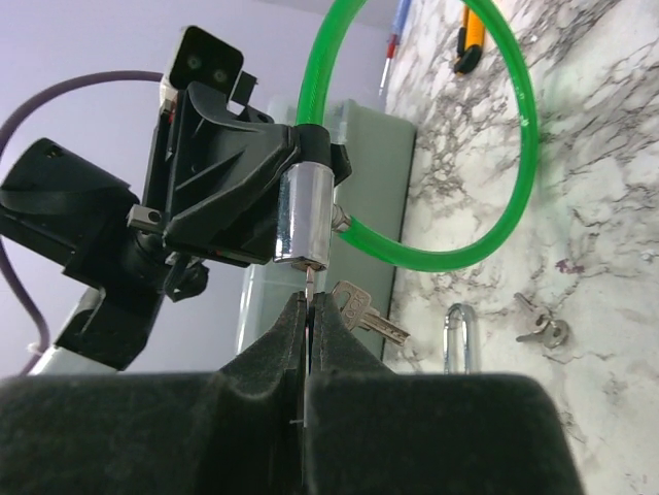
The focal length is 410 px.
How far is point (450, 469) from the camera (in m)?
0.029
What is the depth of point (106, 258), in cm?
27.8
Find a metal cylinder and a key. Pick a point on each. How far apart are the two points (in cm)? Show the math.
Metal cylinder: pixel (307, 185), depth ~ 15.4 cm
Key: pixel (357, 314), depth ~ 14.8 cm
Difference in the image plane ~ 5.2 cm
Depth difference = 15.4 - 14.8 = 0.6 cm
Straight-line distance = sqrt(difference in the image plane**2 + depth difference**2) = sqrt(5.2**2 + 0.6**2) = 5.2 cm
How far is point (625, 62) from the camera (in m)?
0.237
